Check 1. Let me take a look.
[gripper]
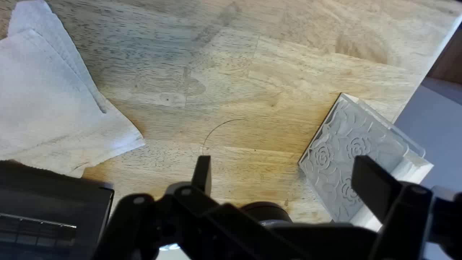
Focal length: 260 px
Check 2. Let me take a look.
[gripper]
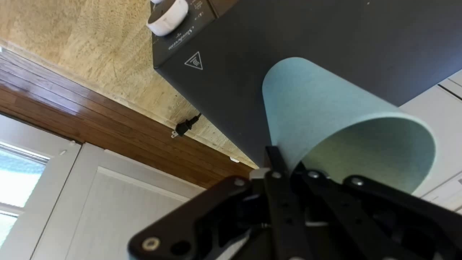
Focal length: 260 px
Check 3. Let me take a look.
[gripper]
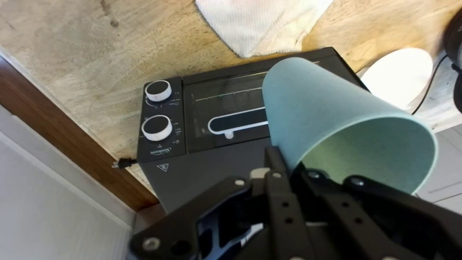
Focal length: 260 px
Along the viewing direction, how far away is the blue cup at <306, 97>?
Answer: 160 millimetres
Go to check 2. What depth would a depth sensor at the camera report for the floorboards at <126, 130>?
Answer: 1640 millimetres
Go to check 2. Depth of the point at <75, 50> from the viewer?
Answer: 403 millimetres
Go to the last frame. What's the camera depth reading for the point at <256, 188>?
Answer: 125 millimetres
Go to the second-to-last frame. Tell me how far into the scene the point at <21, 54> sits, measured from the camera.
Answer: 396 millimetres
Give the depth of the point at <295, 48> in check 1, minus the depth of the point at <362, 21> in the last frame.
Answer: -133 millimetres
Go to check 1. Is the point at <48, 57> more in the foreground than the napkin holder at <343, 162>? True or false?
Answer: true
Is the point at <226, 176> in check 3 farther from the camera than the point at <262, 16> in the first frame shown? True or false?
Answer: true
